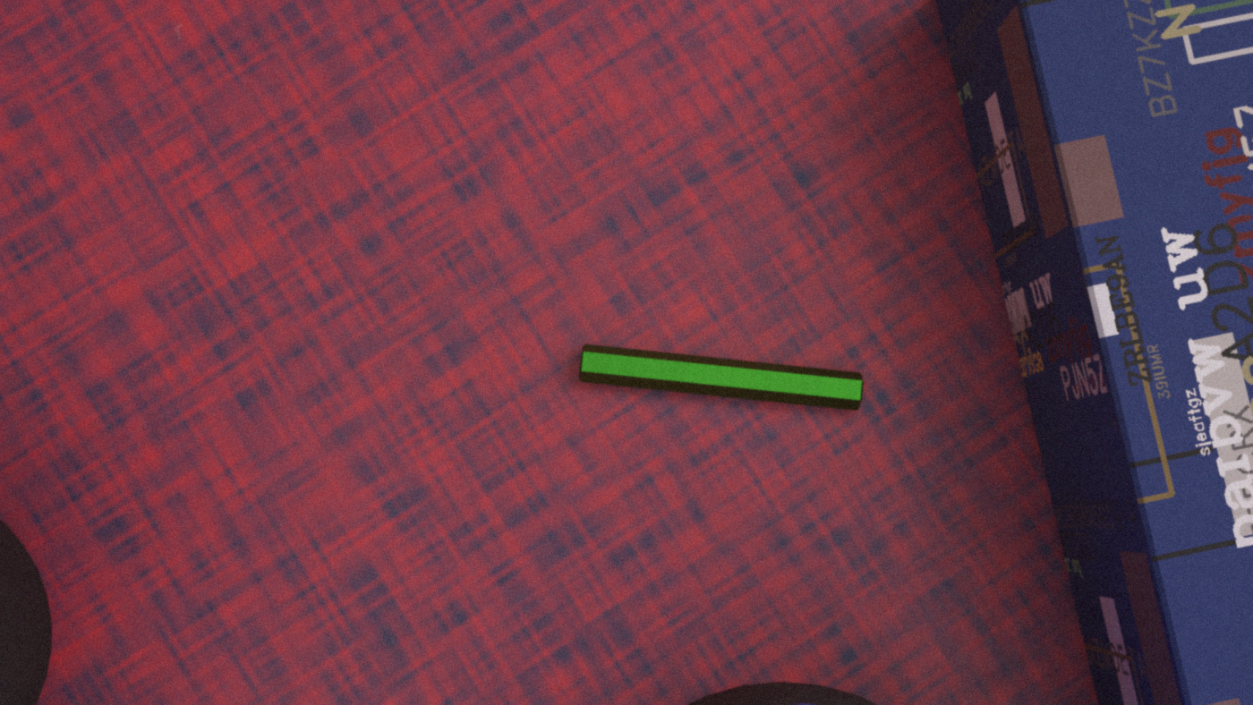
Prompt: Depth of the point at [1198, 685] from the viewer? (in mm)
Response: 277mm

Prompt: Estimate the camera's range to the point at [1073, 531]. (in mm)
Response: 324mm

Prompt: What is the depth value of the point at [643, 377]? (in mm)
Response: 333mm

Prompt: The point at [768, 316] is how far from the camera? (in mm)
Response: 342mm

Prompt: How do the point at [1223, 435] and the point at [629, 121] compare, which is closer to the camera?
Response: The point at [1223, 435]

